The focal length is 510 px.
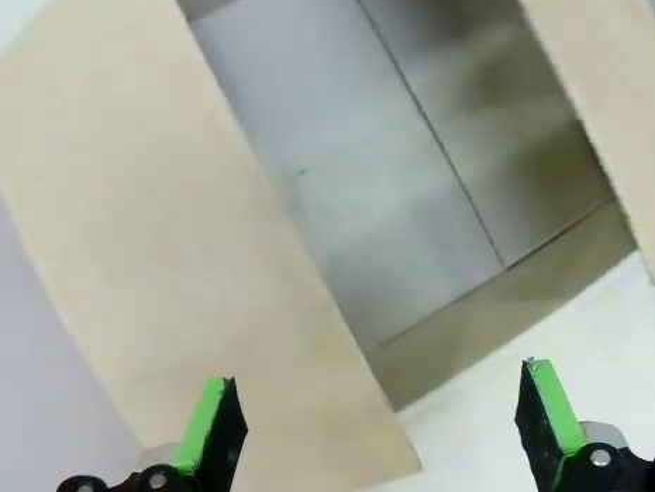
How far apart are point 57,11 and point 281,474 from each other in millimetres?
219

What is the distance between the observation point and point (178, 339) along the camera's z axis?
200 mm

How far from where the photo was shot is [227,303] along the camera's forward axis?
19.0 cm

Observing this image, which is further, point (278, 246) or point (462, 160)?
point (462, 160)

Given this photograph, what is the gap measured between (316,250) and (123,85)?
0.175 metres

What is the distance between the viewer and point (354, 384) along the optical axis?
0.604 ft

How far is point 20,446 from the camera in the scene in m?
0.318

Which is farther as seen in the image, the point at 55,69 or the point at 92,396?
the point at 92,396

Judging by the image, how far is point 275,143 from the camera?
0.319 meters

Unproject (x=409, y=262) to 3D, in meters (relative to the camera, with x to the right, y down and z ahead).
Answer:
(0.054, 0.011, 0.334)

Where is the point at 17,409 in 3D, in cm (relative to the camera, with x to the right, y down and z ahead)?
(-22.8, 12.2, 31.6)

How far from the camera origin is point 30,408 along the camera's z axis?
316 mm

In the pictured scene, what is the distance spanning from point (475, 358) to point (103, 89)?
21.3 cm

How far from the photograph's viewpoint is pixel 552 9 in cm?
19.2

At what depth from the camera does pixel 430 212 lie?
33.3cm

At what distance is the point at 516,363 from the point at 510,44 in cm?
22.5

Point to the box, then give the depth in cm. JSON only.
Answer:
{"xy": [410, 167], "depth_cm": 33.0}
